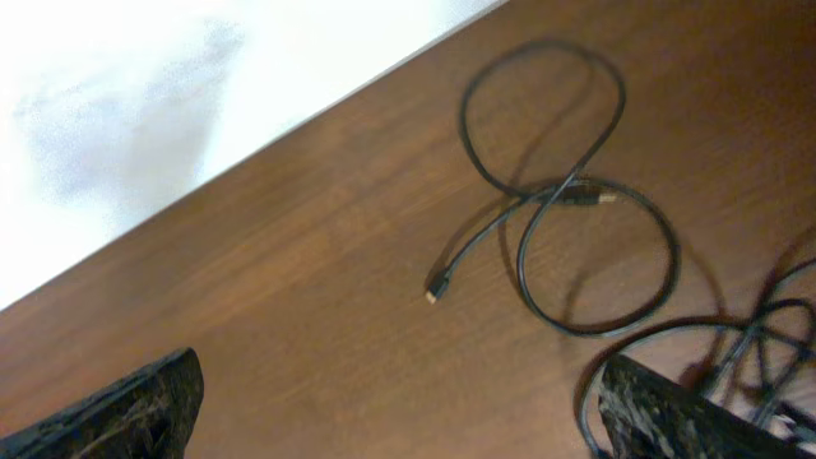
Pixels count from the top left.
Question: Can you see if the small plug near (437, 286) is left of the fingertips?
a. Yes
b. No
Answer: b

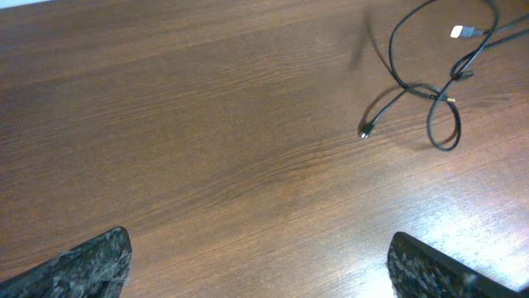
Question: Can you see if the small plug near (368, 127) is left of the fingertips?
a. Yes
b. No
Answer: b

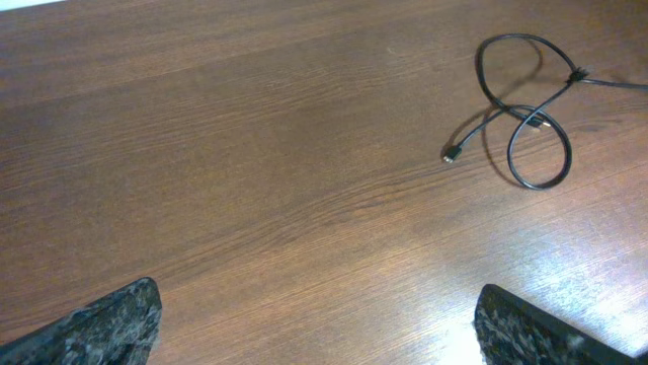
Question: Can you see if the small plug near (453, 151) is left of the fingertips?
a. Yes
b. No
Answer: b

